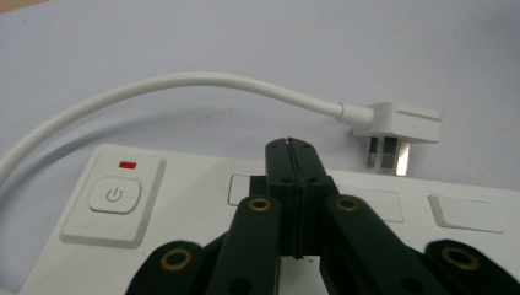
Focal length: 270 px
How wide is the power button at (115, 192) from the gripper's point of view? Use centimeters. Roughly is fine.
I'd estimate 2 centimeters.
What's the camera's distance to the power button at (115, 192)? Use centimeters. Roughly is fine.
Approximately 10 centimeters.
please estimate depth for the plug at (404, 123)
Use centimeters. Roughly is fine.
Roughly 13 centimeters from the viewpoint.
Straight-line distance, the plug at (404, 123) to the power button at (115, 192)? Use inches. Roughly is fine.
Around 5 inches.
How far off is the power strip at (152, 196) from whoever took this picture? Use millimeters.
I'd say 105 millimeters.
